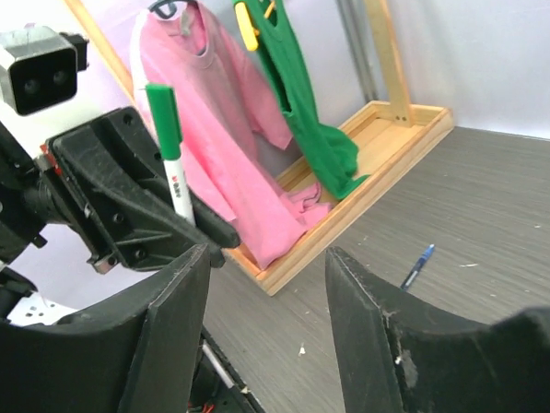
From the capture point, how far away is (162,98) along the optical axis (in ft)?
0.588

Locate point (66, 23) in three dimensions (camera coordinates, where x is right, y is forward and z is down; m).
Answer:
(-0.338, 0.581, -0.297)

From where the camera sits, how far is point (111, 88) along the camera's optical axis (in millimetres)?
640

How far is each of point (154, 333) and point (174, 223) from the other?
0.470 feet

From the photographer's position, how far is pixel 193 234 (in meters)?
0.218

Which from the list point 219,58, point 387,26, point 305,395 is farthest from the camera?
point 387,26

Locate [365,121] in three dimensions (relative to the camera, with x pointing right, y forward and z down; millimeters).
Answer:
(240, 968, -227)

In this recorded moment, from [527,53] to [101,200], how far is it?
736 mm

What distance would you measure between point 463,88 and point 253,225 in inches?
21.56

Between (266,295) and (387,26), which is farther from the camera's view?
(387,26)

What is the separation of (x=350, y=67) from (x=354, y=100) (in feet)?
0.278

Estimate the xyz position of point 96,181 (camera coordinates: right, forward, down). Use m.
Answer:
(-0.107, 0.215, -0.015)

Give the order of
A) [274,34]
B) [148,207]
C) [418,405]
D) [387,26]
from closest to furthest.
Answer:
[418,405] → [148,207] → [274,34] → [387,26]

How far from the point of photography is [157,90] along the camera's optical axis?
17.7 centimetres

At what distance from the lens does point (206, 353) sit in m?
0.628

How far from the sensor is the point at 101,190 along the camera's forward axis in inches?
8.51

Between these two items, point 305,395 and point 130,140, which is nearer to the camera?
point 130,140

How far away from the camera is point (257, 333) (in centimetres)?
62.8

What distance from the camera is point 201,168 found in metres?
0.492

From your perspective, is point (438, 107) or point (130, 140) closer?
point (130, 140)

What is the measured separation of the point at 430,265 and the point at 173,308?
56.9cm

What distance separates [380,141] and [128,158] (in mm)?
759

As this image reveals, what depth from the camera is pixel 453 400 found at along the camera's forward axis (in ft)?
0.170
